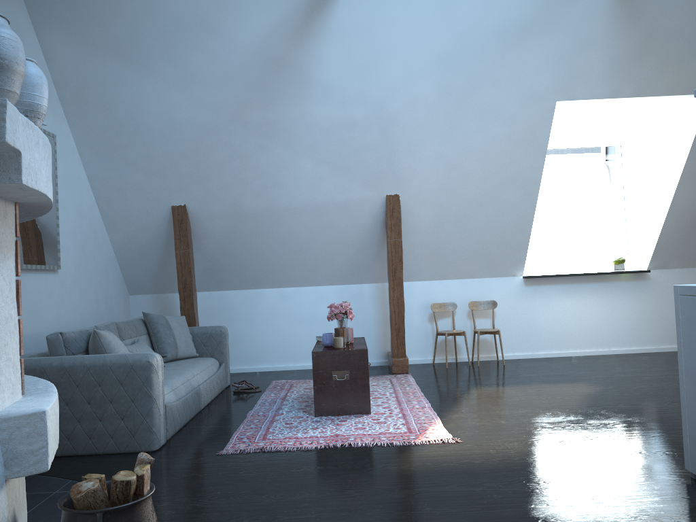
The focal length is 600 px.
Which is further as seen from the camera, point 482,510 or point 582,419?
point 582,419

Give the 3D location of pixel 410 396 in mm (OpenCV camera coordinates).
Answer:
(526, 1147, 5100)

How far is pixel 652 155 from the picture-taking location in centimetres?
675

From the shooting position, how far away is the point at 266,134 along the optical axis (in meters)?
5.76

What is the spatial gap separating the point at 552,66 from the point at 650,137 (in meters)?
2.09

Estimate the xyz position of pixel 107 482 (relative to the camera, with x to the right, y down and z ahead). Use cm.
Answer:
(-91, 84, 229)

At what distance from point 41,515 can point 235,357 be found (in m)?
4.16

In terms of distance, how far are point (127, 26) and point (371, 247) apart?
3.21 meters

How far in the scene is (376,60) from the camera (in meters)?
5.34

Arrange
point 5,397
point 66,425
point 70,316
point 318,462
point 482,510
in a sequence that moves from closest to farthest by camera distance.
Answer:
point 5,397, point 482,510, point 318,462, point 66,425, point 70,316

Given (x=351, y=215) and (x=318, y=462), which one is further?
(x=351, y=215)

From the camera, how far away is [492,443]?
3.61 meters

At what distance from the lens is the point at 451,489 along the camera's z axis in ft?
9.43

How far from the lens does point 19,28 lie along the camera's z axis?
4.84m

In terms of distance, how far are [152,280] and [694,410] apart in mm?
5602

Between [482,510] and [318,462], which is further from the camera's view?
[318,462]

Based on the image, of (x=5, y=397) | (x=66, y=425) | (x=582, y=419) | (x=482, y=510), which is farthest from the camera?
(x=582, y=419)

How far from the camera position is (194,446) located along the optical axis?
153 inches

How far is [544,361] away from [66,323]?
16.1ft

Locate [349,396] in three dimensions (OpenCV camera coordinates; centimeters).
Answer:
(1, 102, 453)

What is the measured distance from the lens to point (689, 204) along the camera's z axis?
6.43 meters

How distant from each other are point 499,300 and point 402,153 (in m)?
2.22

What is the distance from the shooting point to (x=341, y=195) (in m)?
6.22
